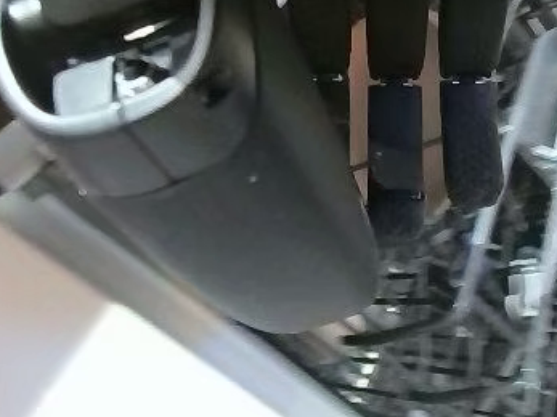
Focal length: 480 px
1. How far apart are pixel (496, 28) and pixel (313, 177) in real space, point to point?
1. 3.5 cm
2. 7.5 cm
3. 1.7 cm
2.
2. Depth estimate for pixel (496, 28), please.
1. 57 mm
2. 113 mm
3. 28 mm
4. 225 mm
2.
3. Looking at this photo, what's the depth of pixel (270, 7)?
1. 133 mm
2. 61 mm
2.
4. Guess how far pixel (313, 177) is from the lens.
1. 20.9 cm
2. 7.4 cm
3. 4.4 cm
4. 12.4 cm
2.
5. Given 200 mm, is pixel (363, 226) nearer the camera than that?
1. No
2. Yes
2.
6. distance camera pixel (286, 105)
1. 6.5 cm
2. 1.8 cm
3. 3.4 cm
1.
